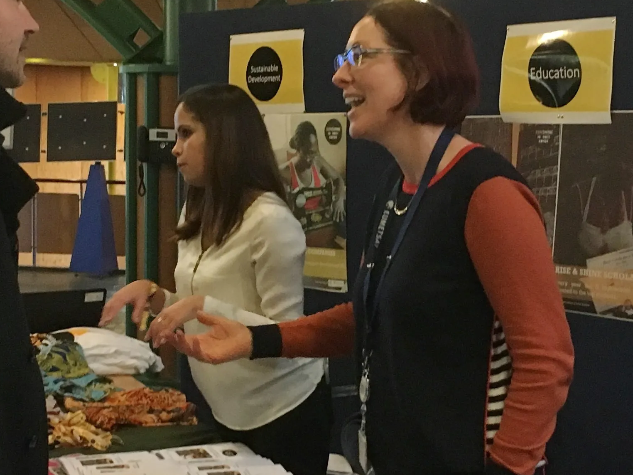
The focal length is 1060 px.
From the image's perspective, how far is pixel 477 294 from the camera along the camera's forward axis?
1.72 m

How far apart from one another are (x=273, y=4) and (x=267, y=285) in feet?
4.20

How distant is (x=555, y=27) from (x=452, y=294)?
105 centimetres

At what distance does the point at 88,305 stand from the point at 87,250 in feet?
12.4

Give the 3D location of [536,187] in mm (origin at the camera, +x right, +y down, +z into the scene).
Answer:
(546, -124, 2599)

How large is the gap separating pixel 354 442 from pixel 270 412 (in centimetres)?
32

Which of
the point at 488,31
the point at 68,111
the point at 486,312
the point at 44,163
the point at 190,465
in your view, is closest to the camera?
the point at 486,312

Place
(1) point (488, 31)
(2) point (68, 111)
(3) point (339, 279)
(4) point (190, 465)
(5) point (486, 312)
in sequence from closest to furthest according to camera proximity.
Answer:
(5) point (486, 312) → (4) point (190, 465) → (1) point (488, 31) → (3) point (339, 279) → (2) point (68, 111)

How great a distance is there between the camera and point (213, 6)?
400cm

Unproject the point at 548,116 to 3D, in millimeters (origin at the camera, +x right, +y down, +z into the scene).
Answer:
(565, -295, 2546)

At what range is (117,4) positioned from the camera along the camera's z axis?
4.43 metres

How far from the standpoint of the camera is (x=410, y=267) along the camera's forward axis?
1740 millimetres

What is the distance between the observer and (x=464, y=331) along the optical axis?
1.72 metres

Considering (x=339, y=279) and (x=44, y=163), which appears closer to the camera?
(x=339, y=279)

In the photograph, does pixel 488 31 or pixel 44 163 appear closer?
pixel 488 31

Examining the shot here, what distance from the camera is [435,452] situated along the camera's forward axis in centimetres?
172

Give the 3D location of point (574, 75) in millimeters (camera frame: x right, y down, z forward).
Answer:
(611, -385, 2475)

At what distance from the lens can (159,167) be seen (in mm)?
3921

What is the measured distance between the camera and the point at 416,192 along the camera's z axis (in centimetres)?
180

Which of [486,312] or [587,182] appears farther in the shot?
[587,182]

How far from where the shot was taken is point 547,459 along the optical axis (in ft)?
6.57

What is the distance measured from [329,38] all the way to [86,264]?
16.0 ft

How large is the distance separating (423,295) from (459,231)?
119 mm
